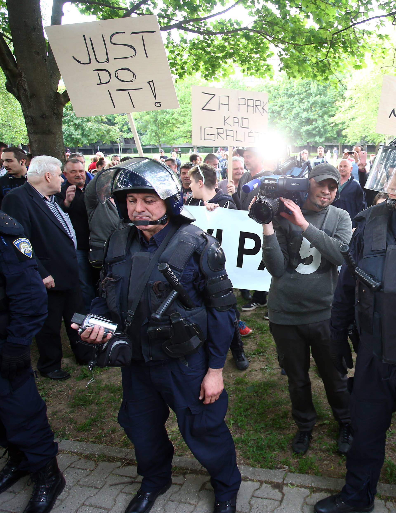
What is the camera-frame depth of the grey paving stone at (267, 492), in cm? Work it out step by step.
Edge pixels: (254, 491), (282, 496)
Physical size parallel to the image plane ≈ 18.0 cm
Apparent size = √((282 - 254)² + (496 - 491)²) = 28 px
Focal length ≈ 380 px
Distance from the camera = focal length × physical size / apparent size = 380 × 18.0 / 28 = 244.3 cm
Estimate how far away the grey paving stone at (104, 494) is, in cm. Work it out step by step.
Edge pixels: (79, 490), (129, 490)
Physical size parallel to the image plane ≈ 33.5 cm
Apparent size = 129 - 79 = 50 px
Distance from the camera = focal length × physical size / apparent size = 380 × 33.5 / 50 = 254.6 cm
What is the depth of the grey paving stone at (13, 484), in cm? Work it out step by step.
Edge pixels: (3, 489), (30, 477)
Physical size parallel to the image plane ≈ 20.2 cm
Apparent size = √((30 - 3)² + (489 - 477)²) = 30 px
Distance from the camera = focal length × physical size / apparent size = 380 × 20.2 / 30 = 255.9 cm
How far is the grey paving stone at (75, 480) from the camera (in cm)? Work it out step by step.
Edge pixels: (81, 468), (81, 494)
Physical size parallel to the image plane ≈ 18.2 cm
Apparent size = 494 - 468 = 26 px
Distance from the camera = focal length × physical size / apparent size = 380 × 18.2 / 26 = 266.0 cm
